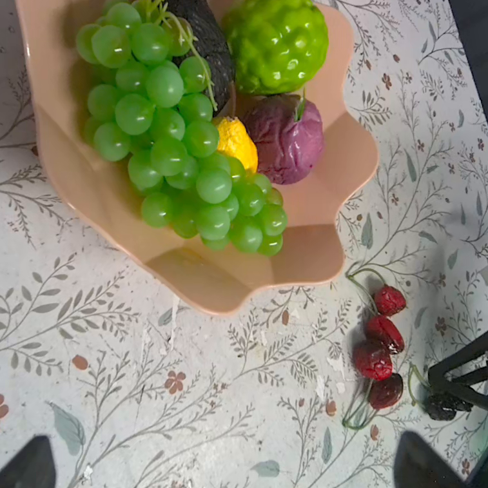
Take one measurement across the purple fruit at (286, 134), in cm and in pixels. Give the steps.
Actual span ≈ 5.5 cm
Opposite edges: (274, 96), (301, 179)
Span in the image = √((301 − 274)² + (179 − 96)²) = 87 px
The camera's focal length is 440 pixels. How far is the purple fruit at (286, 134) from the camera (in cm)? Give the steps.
Distance = focal length × actual span / span in the image = 440 × 5.5 / 87 = 27.8 cm
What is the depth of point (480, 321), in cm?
49.8
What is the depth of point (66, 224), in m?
0.254
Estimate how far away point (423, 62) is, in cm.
52.5
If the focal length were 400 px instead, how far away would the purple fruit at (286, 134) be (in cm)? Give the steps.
Distance = focal length × actual span / span in the image = 400 × 5.5 / 87 = 25.3 cm
